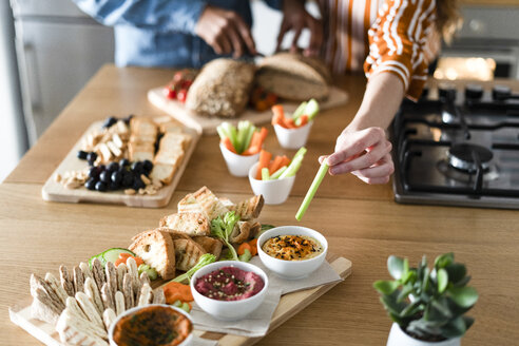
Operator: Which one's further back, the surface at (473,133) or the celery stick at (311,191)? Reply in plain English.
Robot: Between the surface at (473,133) and the celery stick at (311,191), the more distant from the lens is the surface at (473,133).
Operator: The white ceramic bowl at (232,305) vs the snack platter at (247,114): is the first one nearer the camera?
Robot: yes
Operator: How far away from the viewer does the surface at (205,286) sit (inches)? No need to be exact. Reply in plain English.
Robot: The surface at (205,286) has a depth from the camera of 50 inches.
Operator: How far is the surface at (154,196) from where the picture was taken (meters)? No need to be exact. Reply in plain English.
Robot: Relative to the camera, the surface at (154,196) sits at a depth of 1.57 meters.
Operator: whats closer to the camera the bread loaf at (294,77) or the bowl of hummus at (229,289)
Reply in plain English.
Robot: Between the bread loaf at (294,77) and the bowl of hummus at (229,289), the lens is nearest to the bowl of hummus.
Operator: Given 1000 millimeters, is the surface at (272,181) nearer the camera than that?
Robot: no
